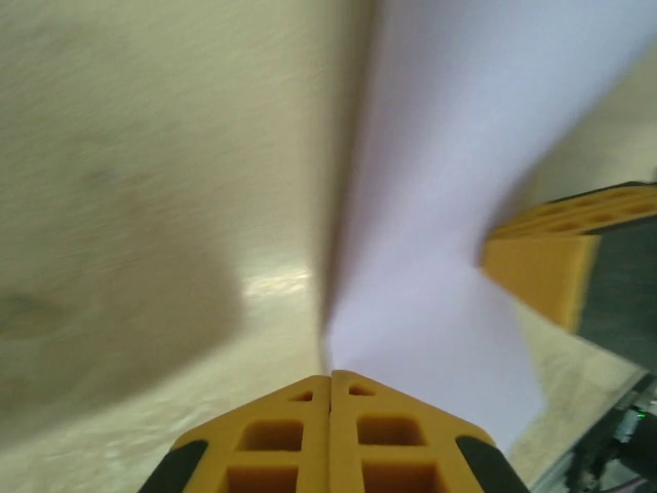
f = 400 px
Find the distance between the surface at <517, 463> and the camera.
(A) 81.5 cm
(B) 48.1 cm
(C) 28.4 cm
(C)

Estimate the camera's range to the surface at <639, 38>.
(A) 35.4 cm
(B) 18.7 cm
(B)

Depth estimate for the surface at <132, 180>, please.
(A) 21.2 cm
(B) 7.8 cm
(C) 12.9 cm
(B)

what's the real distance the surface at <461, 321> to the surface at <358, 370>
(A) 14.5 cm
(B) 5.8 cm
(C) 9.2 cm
(B)

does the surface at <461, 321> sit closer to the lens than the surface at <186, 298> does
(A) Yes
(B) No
(B)

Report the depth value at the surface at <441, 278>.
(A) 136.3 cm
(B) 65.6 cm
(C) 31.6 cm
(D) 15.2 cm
(D)

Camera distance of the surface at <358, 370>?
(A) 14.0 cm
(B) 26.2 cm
(A)

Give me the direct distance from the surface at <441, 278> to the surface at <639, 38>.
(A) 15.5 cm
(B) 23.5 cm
(A)

